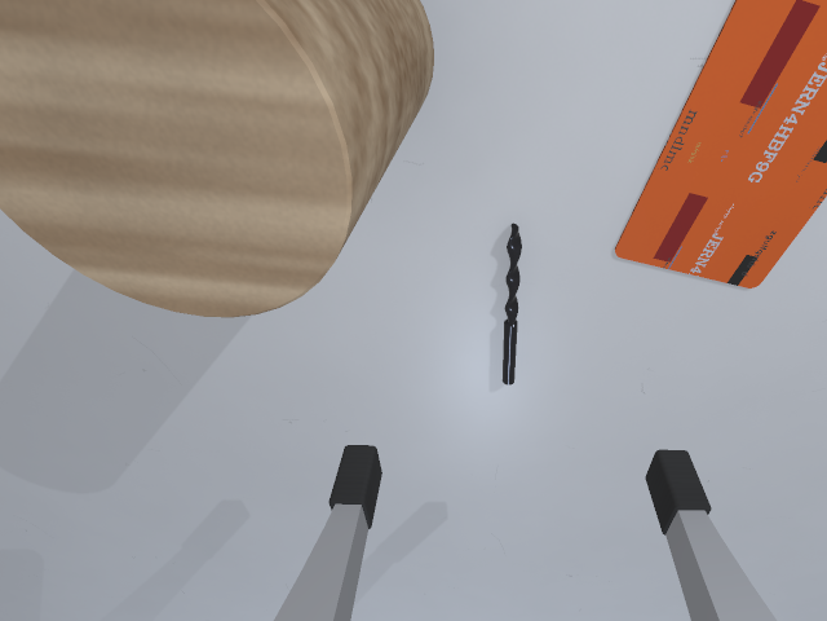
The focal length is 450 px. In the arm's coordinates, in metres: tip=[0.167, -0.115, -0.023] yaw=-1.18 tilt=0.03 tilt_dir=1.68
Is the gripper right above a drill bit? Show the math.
Drill bit: pixel (512, 307)
Spot straight below the gripper: (510, 349)
Gap right in the picture ≈ -0.001 m
Gap up in the picture ≈ 0.020 m
Picture right, in the arm's axes = (cos(yaw), sin(yaw)) = (cos(-1.18), sin(-1.18)) = (0.381, -0.925)
Picture up, in the arm's axes = (-sin(yaw), cos(yaw)) = (0.925, 0.381)
Move = gap right * picture right + gap up * picture up = -0.001 * (0.381, -0.925) + 0.020 * (0.925, 0.381) = (0.018, 0.009) m
New position = tip + move = (0.167, -0.115) + (0.018, 0.009) = (0.185, -0.106) m
Distance to move = sqrt(0.018^2 + 0.009^2) = 0.02012 m
Lined up (within 0.02 m)? 0.02012 >= 0.02, so no
